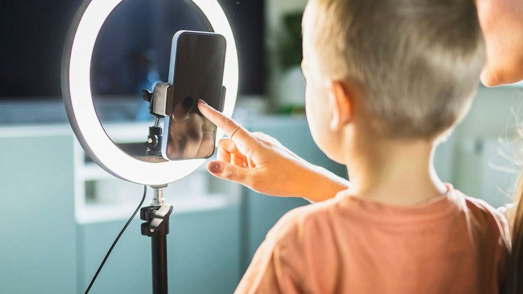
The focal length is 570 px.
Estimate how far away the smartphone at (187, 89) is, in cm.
74.1
